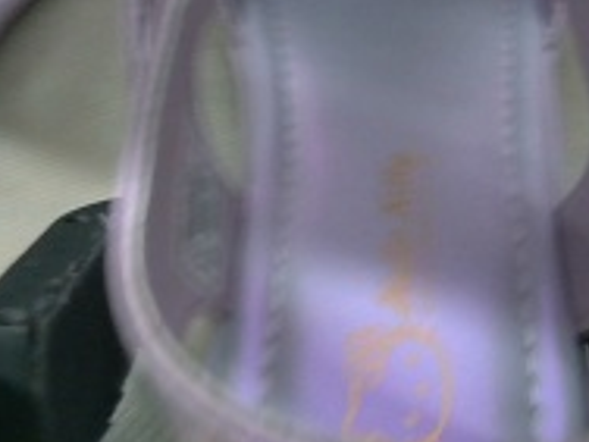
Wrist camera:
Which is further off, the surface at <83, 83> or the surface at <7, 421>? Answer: surface at <83, 83>
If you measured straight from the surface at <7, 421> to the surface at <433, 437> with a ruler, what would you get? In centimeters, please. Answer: 4.9
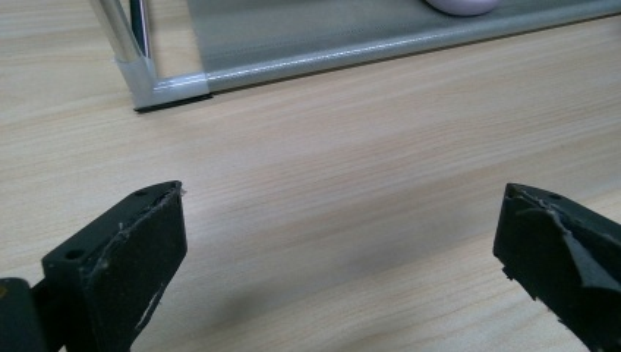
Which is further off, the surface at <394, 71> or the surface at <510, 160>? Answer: surface at <394, 71>
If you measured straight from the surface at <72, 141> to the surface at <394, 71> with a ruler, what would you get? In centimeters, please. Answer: 16.7
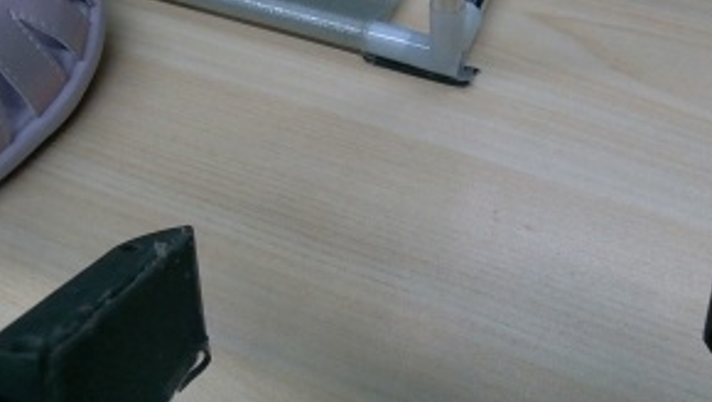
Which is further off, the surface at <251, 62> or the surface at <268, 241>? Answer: surface at <251, 62>
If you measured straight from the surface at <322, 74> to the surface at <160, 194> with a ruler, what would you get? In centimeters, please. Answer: 6.7
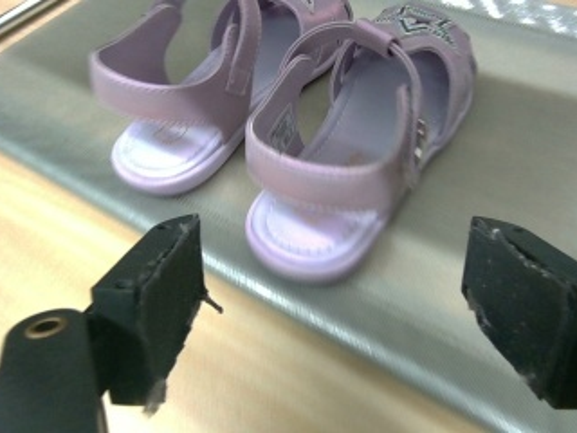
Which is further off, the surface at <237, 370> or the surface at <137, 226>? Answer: surface at <137, 226>
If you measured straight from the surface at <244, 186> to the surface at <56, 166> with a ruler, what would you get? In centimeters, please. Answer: 9.9
